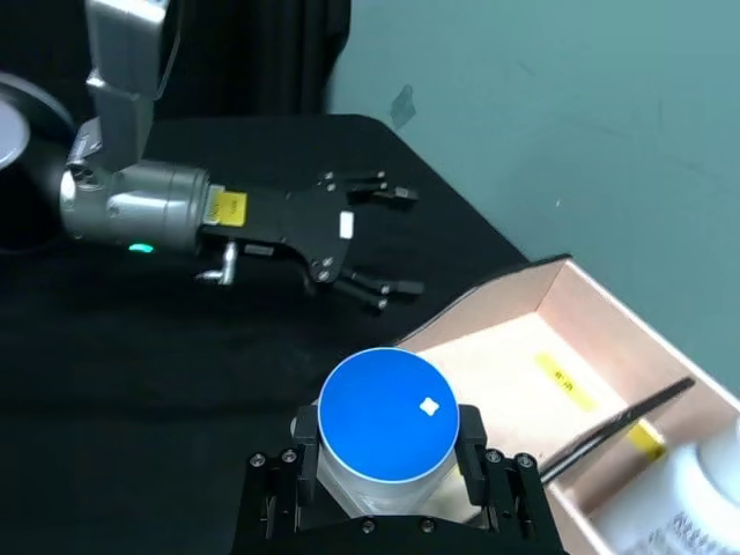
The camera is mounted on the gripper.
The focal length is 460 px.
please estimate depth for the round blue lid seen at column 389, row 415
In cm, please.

I'd say 15.2 centimetres.

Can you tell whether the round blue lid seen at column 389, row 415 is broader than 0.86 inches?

yep

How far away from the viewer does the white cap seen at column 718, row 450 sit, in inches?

6.8 inches from the camera.

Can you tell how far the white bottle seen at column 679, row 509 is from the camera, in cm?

About 18.1 centimetres.

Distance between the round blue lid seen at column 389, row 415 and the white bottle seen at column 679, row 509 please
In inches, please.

It comes to 5.1 inches.

